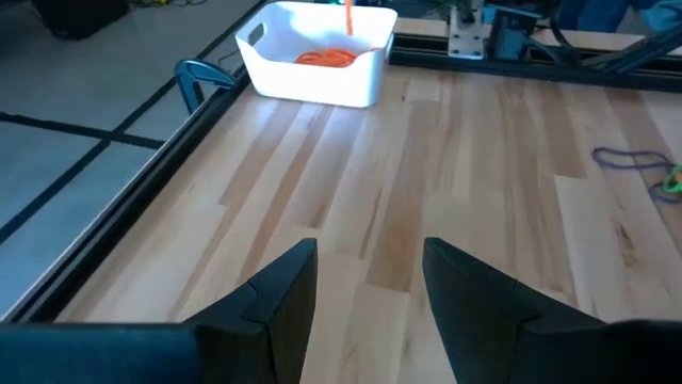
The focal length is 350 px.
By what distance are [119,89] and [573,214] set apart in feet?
8.490

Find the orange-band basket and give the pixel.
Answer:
(315,53)

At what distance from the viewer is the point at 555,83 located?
487 mm

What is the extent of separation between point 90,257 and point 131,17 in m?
3.530

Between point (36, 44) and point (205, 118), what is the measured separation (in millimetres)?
3323

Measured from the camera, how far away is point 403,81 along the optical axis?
1.653 feet

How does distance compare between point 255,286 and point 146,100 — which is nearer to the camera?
point 255,286

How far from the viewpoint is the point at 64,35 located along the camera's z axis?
2748 millimetres

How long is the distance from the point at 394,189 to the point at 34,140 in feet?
7.531

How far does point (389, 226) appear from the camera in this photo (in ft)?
1.084

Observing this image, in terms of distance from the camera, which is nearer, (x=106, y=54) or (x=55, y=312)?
(x=55, y=312)

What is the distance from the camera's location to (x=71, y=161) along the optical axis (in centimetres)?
172.2

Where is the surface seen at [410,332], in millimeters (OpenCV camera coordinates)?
(52, 105, 263)

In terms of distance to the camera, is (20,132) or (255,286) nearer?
(255,286)

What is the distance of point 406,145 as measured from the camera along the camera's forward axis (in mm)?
408

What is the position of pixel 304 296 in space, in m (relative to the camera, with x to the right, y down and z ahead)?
(-0.009, 0.024, 0.082)

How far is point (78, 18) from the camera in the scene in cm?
268.4

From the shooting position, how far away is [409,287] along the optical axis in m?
0.288
